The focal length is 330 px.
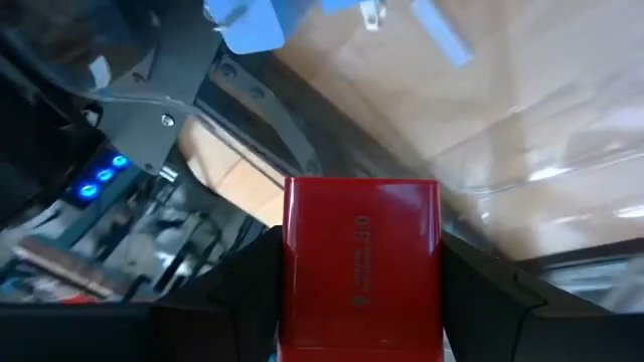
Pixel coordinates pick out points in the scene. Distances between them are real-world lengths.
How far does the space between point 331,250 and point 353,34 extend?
0.437ft

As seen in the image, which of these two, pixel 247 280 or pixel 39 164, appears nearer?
pixel 247 280

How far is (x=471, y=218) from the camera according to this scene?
0.259m

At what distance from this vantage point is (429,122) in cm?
20.3

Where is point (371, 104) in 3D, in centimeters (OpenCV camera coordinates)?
(3.0, -5.1, 20.6)

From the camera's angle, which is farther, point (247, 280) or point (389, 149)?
point (389, 149)

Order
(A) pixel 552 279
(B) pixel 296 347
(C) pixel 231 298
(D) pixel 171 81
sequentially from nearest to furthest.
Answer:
(C) pixel 231 298 < (B) pixel 296 347 < (D) pixel 171 81 < (A) pixel 552 279

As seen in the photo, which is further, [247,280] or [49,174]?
[49,174]

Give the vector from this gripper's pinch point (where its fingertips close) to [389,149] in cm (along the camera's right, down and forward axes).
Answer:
(3.6, -4.4, 12.1)

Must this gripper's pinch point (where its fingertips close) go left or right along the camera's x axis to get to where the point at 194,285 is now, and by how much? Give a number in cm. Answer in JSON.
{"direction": "left", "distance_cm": 3.6}

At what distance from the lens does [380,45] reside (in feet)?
0.576

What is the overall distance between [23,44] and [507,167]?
0.850 feet

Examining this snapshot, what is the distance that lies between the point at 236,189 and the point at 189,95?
13.9 centimetres

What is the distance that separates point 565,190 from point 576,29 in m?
0.109

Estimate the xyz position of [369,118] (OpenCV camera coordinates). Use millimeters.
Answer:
(30, -44, 215)

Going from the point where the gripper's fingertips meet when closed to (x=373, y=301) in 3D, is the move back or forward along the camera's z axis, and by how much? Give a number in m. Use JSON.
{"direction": "back", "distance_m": 0.023}

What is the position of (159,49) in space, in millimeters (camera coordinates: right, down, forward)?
(-96, -78, 188)

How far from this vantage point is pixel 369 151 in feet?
0.759

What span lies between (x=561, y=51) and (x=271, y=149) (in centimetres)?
18.2

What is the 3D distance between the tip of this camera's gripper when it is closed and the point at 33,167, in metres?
0.113

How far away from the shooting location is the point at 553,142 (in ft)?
0.608

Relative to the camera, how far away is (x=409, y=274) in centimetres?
8.7

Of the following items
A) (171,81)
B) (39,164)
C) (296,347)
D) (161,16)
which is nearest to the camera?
(296,347)

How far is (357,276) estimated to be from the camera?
87 mm

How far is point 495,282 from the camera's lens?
68mm

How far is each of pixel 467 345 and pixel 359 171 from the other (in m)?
0.156

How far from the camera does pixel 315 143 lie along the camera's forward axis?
0.208 m
